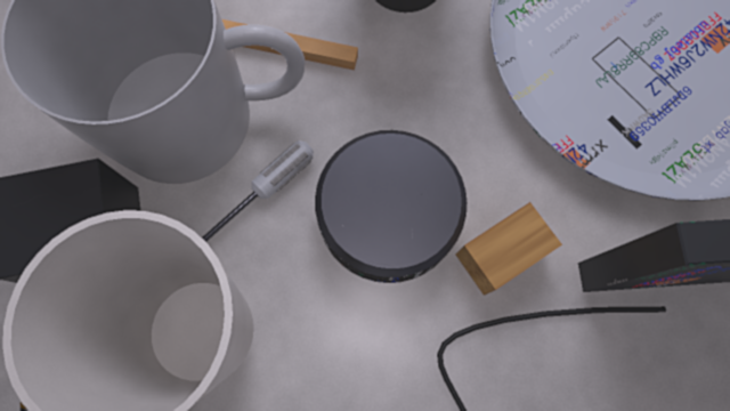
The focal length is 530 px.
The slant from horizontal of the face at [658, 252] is 90°.
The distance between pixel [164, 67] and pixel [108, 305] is 16.2 centimetres.
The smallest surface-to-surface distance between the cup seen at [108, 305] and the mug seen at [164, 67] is 4.4 centimetres.
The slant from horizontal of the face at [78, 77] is 87°.
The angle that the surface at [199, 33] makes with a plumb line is 3°.
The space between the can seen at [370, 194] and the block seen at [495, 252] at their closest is 0.4 centimetres.
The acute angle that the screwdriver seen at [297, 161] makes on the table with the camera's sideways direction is 44°.
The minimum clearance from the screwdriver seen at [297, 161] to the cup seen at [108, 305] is 1.3 centimetres.
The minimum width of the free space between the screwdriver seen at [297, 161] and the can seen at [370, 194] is 1.4 centimetres.
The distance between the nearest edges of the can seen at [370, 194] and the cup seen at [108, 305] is 5.2 centimetres.
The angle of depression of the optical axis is 75°.
